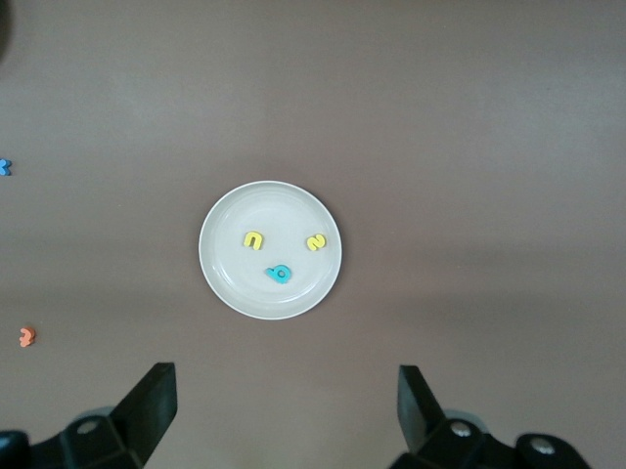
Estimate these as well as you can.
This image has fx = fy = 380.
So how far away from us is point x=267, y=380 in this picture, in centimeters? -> 59.2
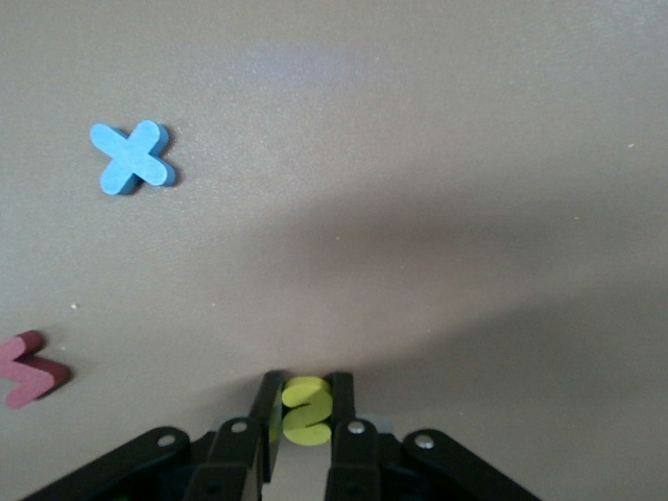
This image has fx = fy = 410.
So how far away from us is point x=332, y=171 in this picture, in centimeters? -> 15.1
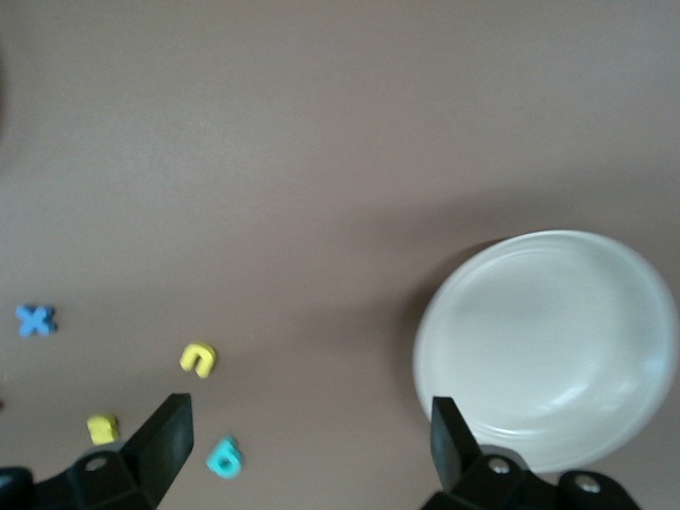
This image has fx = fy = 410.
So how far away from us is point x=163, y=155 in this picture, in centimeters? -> 31.4
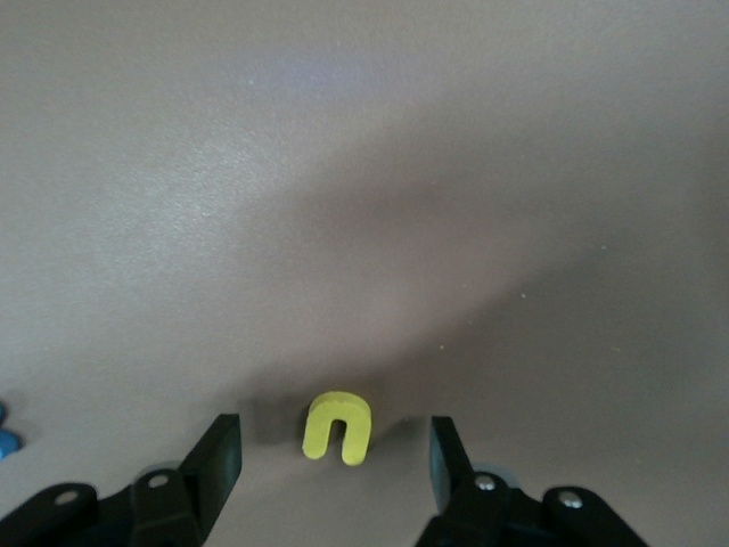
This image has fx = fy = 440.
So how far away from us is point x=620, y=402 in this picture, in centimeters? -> 16.6
